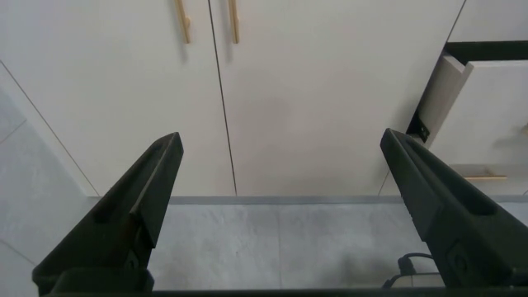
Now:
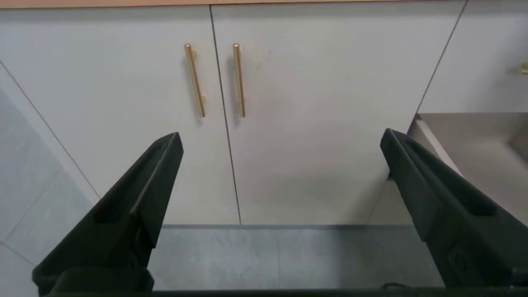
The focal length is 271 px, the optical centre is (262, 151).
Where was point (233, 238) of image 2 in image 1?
[229, 214]
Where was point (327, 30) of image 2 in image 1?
out of view
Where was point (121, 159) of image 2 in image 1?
[95, 109]
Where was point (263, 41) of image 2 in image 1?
out of view
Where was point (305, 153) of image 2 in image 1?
[310, 100]
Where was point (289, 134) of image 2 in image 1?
[291, 73]
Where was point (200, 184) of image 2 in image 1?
[188, 143]
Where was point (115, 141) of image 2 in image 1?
[85, 84]
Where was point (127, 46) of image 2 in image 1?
out of view
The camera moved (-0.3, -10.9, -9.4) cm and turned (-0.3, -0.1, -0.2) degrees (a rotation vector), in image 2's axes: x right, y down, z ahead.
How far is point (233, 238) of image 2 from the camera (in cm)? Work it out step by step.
Match in image 1: (229, 214)
Lens distortion: small
Without the rotation = (229, 214) rotated by (0.3, 0.1, 0.2) degrees = (229, 212)
Shift in y = 212 - 238 = -26 px
Pixels from centre = 212 - 151 = 61 px
Depth = (focal length * move down - pixels from centre * move ahead) / shift = (271 * (-10.9) - 61 * (-9.4)) / (-26) = (-2953.9 - (-573.4)) / (-26) = -2380.5 / (-26) = 91.6 cm
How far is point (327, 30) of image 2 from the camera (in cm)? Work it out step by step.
Match in image 1: out of view, so can't triangulate
Depth by eye ~ 43.7 cm
